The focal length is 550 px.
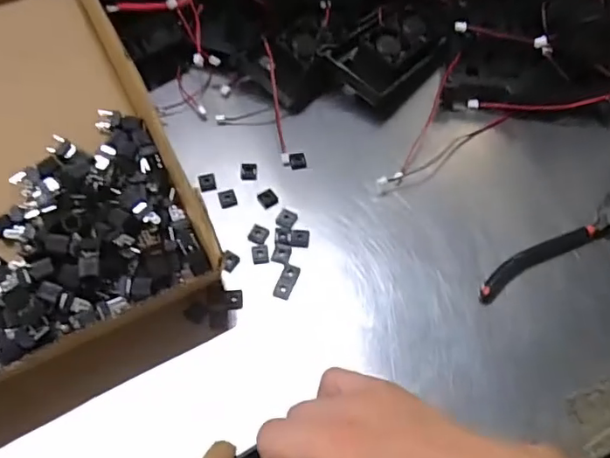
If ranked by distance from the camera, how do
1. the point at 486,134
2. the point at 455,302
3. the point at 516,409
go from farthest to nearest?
the point at 486,134, the point at 455,302, the point at 516,409

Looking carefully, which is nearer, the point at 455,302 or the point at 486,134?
the point at 455,302

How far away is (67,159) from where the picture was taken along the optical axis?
40.2 centimetres

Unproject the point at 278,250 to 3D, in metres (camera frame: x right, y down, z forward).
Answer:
(-0.020, 0.016, 0.412)

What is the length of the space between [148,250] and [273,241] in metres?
0.091

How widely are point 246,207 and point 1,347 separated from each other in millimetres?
191

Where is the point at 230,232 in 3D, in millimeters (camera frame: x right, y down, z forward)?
(-56, 3, 417)

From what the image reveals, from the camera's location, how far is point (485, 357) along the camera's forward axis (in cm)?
36.9

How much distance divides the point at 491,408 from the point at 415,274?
102 mm

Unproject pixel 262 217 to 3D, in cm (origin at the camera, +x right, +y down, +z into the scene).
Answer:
(-3.3, -0.9, 42.7)

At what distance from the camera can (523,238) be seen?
416 mm

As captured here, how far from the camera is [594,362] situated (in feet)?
1.220

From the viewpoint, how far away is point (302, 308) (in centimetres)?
39.3

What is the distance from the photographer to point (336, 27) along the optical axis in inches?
19.22

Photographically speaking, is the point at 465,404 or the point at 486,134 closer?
the point at 465,404

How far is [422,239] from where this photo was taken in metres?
0.420

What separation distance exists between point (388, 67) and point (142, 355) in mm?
303

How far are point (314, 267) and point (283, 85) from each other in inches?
6.82

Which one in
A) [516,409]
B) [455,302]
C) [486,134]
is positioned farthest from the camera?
[486,134]

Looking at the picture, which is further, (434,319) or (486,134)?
(486,134)

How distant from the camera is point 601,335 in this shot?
0.382 metres

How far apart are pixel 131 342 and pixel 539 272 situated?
0.291 m

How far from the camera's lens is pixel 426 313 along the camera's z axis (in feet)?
1.267
